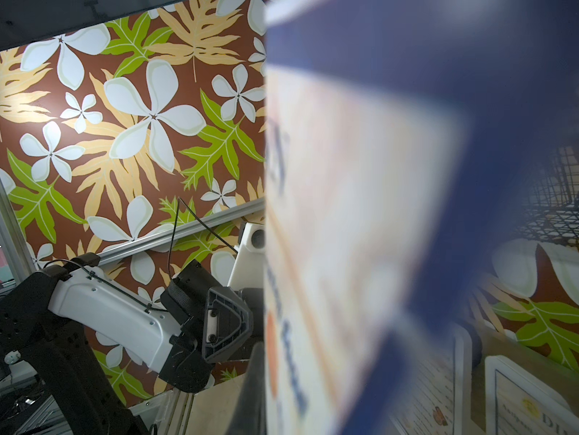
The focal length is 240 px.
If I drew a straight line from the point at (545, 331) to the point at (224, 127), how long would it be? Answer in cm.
~80.0 centimetres.
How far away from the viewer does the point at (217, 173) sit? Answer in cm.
~66.1 centimetres.
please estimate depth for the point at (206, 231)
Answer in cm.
~66.7 centimetres.
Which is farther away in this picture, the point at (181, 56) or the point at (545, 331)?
The point at (181, 56).
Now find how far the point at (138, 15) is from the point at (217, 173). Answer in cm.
~42.0 centimetres.
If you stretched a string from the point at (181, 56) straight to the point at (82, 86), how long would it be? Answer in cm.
~26.1 centimetres.
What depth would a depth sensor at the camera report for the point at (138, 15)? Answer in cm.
~58.6 centimetres.
